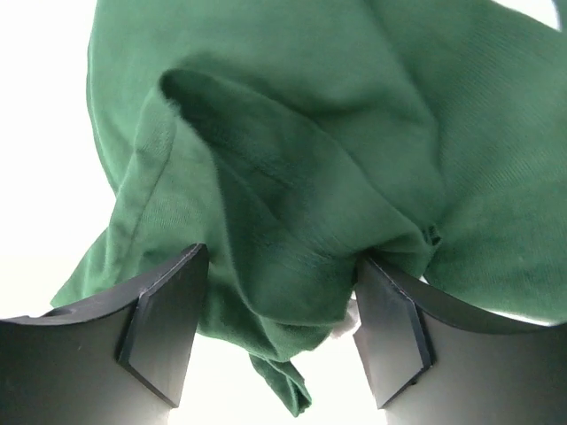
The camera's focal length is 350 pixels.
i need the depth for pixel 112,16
0.140 m
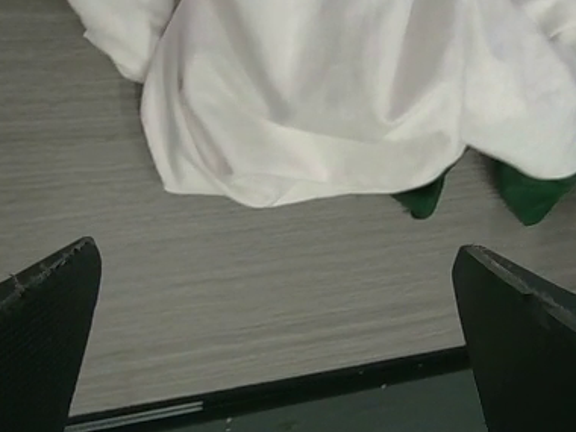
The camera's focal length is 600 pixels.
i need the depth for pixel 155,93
0.281 m
